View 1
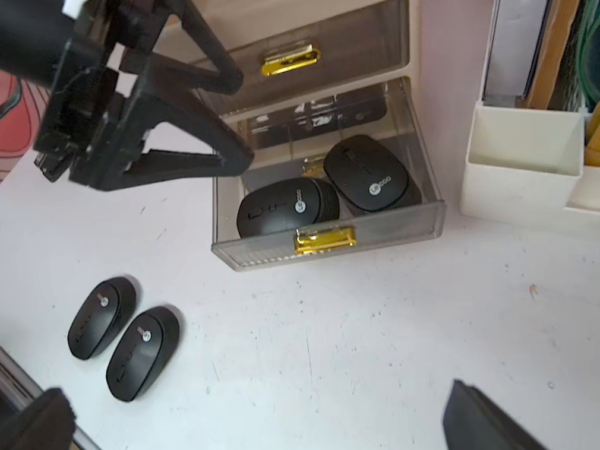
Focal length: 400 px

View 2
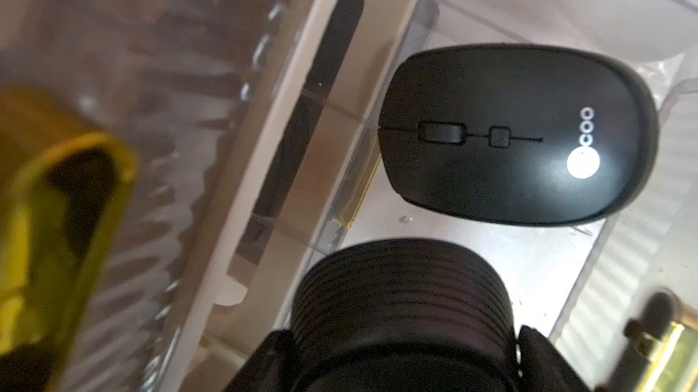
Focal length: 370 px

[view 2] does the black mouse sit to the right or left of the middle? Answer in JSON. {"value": "right"}
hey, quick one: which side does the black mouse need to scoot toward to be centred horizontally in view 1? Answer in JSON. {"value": "right"}
